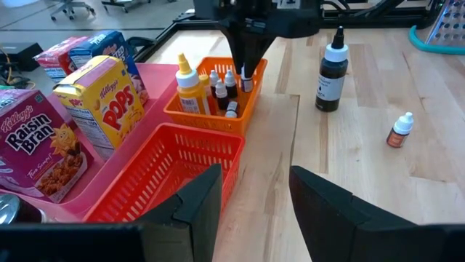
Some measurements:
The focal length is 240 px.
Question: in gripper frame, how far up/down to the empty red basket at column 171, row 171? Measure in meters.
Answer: 0.095 m down.

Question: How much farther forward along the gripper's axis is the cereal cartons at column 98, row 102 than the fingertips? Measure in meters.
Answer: 0.161 m.

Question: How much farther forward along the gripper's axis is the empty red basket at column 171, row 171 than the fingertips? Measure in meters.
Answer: 0.174 m.

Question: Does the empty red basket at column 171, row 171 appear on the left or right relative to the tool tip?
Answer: Left.

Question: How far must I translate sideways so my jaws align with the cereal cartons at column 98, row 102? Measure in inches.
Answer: 6.4 in left.

